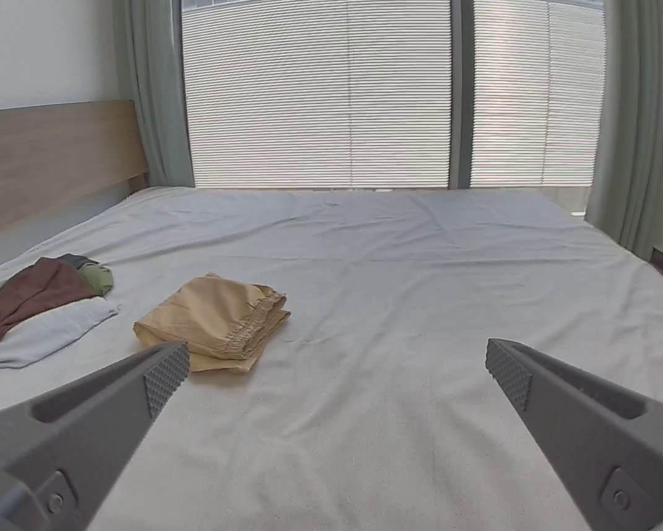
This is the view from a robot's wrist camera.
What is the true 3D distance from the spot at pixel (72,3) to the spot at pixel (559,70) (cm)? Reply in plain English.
distance from the spot at pixel (72,3) to the spot at pixel (559,70) is roughly 227 centimeters
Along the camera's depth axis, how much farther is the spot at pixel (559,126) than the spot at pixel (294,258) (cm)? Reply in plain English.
The difference in camera distance, the spot at pixel (559,126) minus the spot at pixel (294,258), is 34 centimeters.
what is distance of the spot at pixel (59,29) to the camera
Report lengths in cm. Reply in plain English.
The z-distance from the camera to the spot at pixel (59,29) is 84 centimeters.
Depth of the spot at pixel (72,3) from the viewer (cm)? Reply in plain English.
By my estimate, the spot at pixel (72,3) is 86 centimeters from the camera.
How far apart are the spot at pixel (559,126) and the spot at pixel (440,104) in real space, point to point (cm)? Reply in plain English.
The spot at pixel (559,126) and the spot at pixel (440,104) sit about 59 centimeters from each other.
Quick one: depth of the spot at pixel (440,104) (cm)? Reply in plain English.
The estimated depth of the spot at pixel (440,104) from the camera is 133 centimeters.
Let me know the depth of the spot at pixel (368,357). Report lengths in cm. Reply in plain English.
By my estimate, the spot at pixel (368,357) is 54 centimeters from the camera.
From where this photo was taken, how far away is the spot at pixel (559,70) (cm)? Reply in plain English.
The spot at pixel (559,70) lies at roughly 109 centimeters from the camera.
